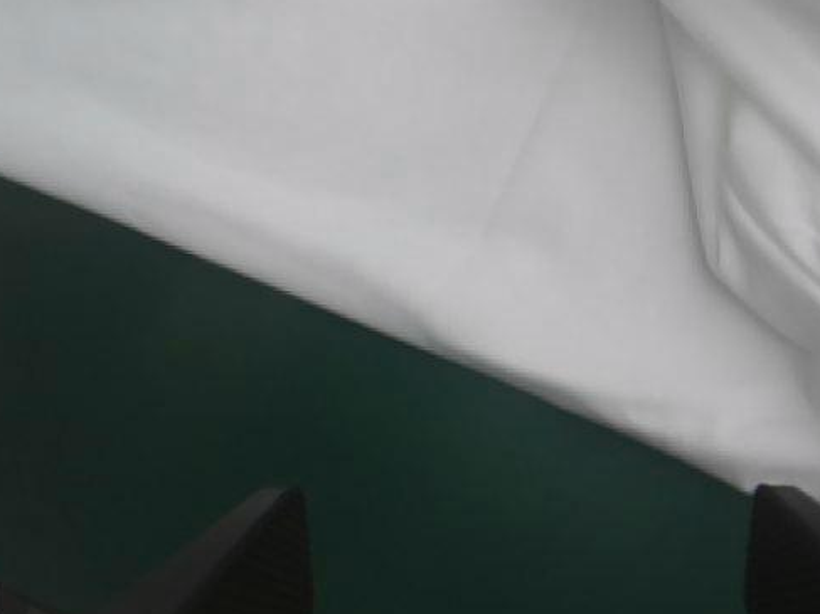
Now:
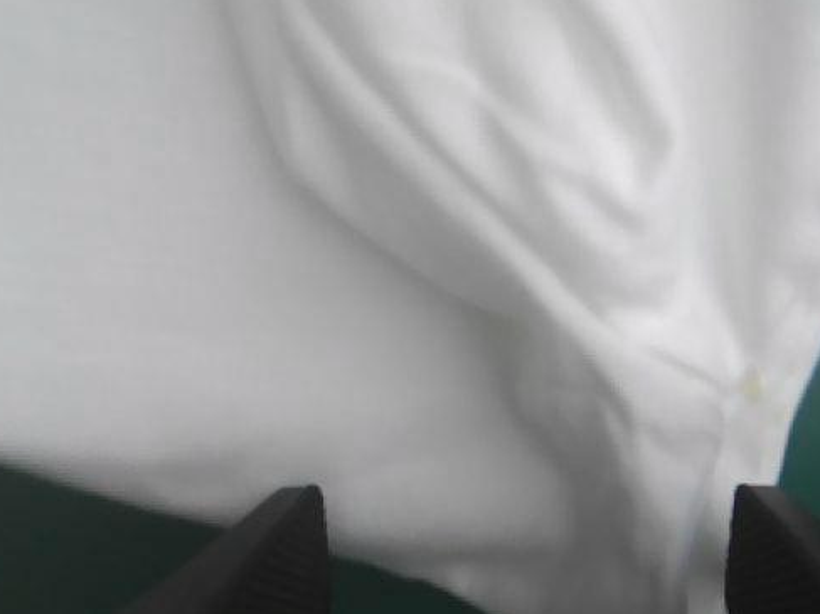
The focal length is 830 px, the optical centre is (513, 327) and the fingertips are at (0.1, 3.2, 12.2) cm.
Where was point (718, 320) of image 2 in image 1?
out of view
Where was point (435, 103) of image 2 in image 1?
[794, 240]
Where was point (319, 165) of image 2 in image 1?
[731, 268]
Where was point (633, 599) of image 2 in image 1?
out of view
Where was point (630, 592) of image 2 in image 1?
out of view
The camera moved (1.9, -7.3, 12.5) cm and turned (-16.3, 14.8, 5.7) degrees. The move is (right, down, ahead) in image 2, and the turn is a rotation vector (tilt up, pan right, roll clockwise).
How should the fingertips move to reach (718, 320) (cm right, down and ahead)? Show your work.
Match in image 1: out of view, so can't triangulate
Depth by eye ~ 13.1 cm
Right of the camera = (x - centre x) * depth / focal length = (718 - 513) * 13.1 / 830 = 3.2 cm
Down from the camera = (y - centre y) * depth / focal length = (320 - 327) * 13.1 / 830 = -0.1 cm
From the fingertips = (right, down, depth) - fingertips = (3.2, -0.1, 13.1) - (0.1, 3.2, 12.2) = (3.1, -3.3, 0.9) cm
Is that point where the fingertips would close? no
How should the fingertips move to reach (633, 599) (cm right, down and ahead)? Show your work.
Match in image 1: out of view, so can't triangulate
Depth by eye ~ 13.7 cm
Right of the camera = (x - centre x) * depth / focal length = (633 - 513) * 13.7 / 830 = 2.0 cm
Down from the camera = (y - centre y) * depth / focal length = (599 - 327) * 13.7 / 830 = 4.5 cm
From the fingertips = (right, down, depth) - fingertips = (2.0, 4.5, 13.7) - (0.1, 3.2, 12.2) = (1.9, 1.3, 1.5) cm
Is that point where the fingertips would close? maybe
